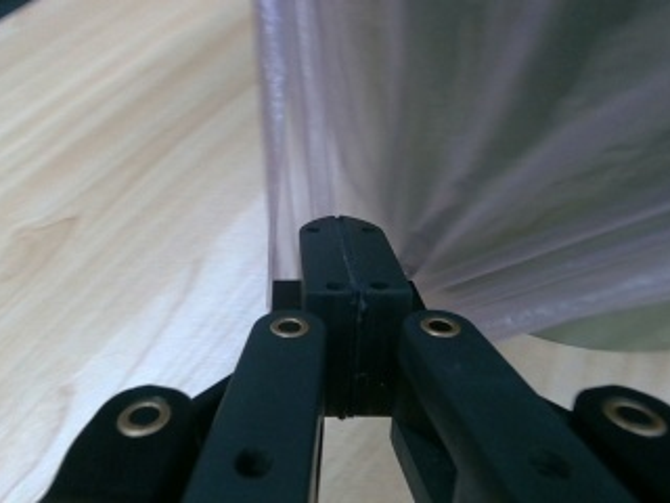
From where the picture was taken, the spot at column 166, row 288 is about 7 inches away.
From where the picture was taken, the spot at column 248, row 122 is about 8 inches away.
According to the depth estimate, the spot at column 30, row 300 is 7 inches from the camera.
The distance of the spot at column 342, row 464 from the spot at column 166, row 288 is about 4 inches.
